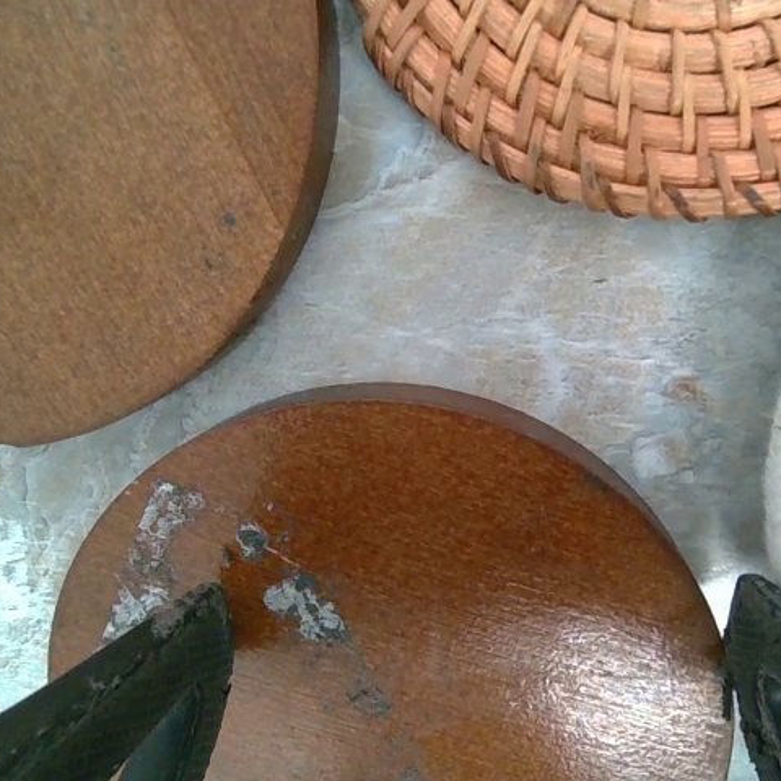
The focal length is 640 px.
Is the matte wooden coaster at (x=114, y=196) to the right or left of the gripper in the image?
=> left
In image coordinates, must the matte wooden coaster at (x=114, y=196) move up or down to reach the glossy wooden coaster at (x=440, y=539)?
=> down
To get to the glossy wooden coaster at (x=440, y=539), does the wicker coaster at (x=682, y=98) need to travel up or down in the frame?
=> down
in the image, relative to the wicker coaster at (x=682, y=98), is the glossy wooden coaster at (x=440, y=539) left or right?
=> left
Would the fingertips overshoot the matte wooden coaster at (x=114, y=196) if the gripper advanced 0.96 centimeters? Write 1 for yes and 0 for no.
=> 0
